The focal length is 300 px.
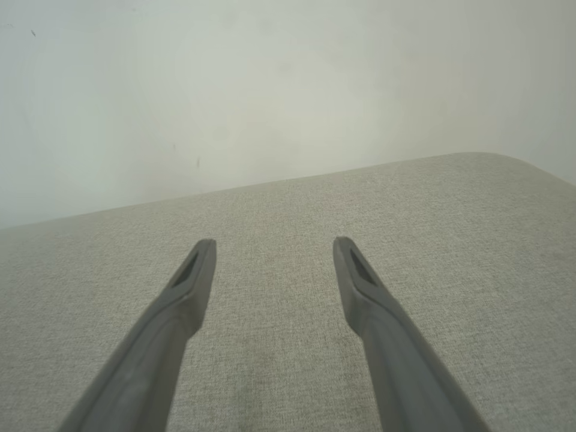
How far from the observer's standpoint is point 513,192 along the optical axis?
298 millimetres

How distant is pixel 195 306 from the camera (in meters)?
0.084

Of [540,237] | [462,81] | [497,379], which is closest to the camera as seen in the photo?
[497,379]

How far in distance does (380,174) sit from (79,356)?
14.04 inches

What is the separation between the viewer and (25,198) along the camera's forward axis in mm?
572

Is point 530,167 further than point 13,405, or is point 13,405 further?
point 530,167

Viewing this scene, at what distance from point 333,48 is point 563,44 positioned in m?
0.389

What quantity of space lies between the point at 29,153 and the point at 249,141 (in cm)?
40.8

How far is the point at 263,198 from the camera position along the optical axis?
361 millimetres

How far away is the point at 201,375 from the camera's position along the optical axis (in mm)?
163

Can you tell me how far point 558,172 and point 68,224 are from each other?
0.866 m

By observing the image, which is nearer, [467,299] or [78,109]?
[467,299]

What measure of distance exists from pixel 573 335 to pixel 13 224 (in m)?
0.855

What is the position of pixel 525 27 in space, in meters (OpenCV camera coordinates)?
(0.386, -0.305, 0.480)

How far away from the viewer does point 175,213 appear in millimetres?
357

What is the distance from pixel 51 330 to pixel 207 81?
424 mm

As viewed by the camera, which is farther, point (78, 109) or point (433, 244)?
point (78, 109)

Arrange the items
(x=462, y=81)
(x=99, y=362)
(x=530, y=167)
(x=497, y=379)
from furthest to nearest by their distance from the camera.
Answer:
(x=462, y=81) → (x=530, y=167) → (x=99, y=362) → (x=497, y=379)

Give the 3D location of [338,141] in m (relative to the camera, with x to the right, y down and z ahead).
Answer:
(0.093, -0.136, 0.550)

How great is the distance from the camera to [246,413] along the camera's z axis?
0.470 ft

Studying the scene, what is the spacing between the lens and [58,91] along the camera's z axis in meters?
0.492

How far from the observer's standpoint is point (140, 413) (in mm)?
54

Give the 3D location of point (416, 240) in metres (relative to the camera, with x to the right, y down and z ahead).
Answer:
(0.107, 0.021, 0.243)
